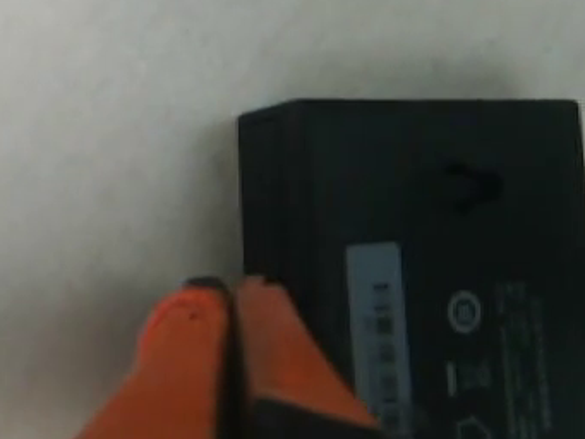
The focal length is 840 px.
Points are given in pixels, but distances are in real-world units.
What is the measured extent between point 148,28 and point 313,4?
0.103 ft

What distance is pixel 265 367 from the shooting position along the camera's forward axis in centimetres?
9.4

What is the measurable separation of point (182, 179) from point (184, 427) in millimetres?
63

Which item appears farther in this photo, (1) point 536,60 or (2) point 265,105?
(1) point 536,60

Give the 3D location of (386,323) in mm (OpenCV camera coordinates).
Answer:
(13, 14, 118)

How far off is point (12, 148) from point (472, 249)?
0.07 metres

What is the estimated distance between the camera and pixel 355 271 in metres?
0.12

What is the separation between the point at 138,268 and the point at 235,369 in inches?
1.46

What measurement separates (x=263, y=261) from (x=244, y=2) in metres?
0.05

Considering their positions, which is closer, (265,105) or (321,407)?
(321,407)

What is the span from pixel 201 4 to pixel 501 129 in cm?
5.3

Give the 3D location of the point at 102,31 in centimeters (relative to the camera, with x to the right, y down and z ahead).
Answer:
(-3.1, -3.0, 13.3)

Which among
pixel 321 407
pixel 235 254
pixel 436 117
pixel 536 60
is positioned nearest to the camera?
pixel 321 407

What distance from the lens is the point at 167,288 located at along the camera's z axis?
137 millimetres

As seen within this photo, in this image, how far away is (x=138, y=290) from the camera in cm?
13.5

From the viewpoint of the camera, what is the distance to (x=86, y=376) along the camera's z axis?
0.432 feet

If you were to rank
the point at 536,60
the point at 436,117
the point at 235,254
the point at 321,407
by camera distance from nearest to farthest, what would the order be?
1. the point at 321,407
2. the point at 436,117
3. the point at 235,254
4. the point at 536,60

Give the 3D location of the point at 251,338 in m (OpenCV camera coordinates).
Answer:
(-0.005, 0.014, 0.100)

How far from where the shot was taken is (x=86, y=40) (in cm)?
13.2

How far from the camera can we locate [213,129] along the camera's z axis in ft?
0.46

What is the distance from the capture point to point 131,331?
135 millimetres

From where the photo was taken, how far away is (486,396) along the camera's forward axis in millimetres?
125
